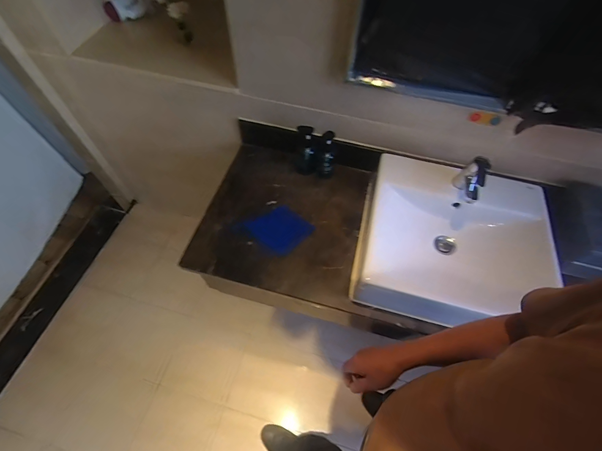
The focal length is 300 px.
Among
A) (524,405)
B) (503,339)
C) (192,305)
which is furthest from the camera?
(192,305)

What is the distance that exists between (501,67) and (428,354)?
0.610 meters

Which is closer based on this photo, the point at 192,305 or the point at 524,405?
the point at 524,405

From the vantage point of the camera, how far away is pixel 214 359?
50.89 inches

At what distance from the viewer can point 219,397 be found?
1234mm

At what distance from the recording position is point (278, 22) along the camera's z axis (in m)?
0.719

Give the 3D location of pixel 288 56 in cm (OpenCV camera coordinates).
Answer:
(-3.2, -44.7, 79.3)

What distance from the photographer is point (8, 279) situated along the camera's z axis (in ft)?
4.500

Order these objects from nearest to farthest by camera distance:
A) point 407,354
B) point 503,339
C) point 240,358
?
1. point 503,339
2. point 407,354
3. point 240,358

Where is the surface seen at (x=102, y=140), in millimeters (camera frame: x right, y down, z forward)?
(-902, -386, 1368)

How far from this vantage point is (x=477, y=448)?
0.242m

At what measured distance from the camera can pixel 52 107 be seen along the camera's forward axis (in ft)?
3.845

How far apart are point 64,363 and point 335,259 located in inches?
52.92

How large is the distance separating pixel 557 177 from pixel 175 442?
159.7 cm

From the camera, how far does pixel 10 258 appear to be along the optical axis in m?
1.370

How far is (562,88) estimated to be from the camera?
0.632 meters

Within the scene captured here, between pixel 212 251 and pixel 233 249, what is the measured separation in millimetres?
59

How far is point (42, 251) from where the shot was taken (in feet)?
4.857

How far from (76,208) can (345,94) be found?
5.076 ft

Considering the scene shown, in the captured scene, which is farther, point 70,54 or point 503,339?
point 70,54

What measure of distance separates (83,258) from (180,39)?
125.3 centimetres

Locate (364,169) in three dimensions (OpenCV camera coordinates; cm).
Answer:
(21.7, -19.4, 103.2)

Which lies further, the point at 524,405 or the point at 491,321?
the point at 491,321
